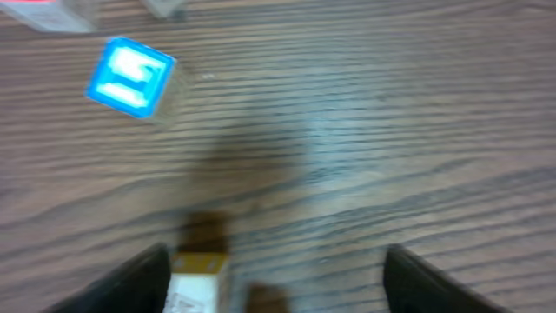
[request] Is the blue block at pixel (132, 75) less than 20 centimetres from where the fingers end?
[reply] Yes
